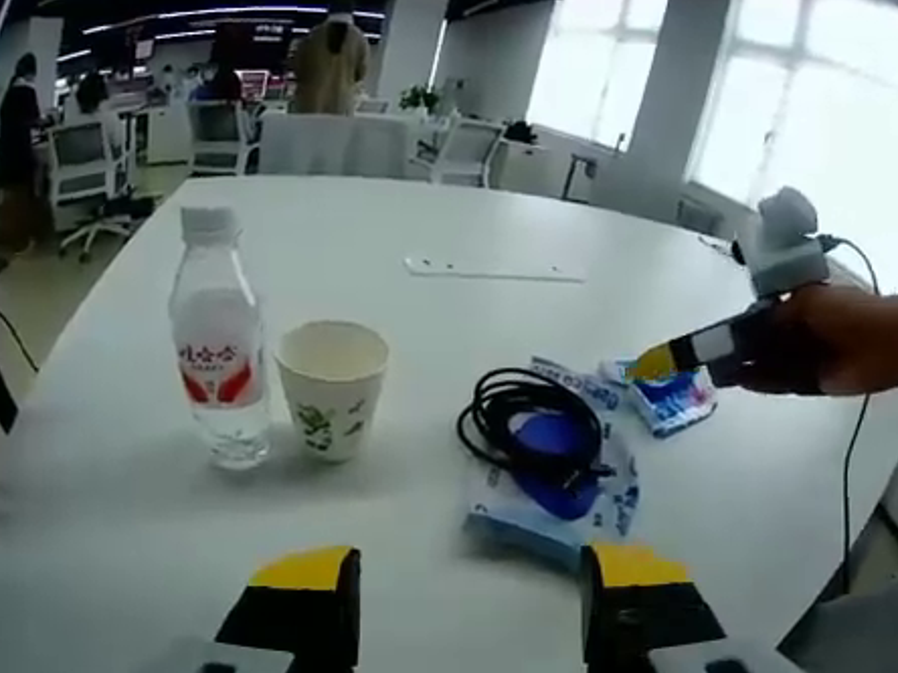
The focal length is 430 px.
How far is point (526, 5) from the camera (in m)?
3.855
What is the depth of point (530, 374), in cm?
37.1
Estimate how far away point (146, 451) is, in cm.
23.8
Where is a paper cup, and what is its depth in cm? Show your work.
Location: (330, 358)
Edges: (332, 322), (332, 461)
Size in pixels = 461 - 322 = 139 px
Real size ≈ 9.4 cm
Distance = focal length × real size / size in pixels = 430 × 9.4 / 139 = 29.1 cm
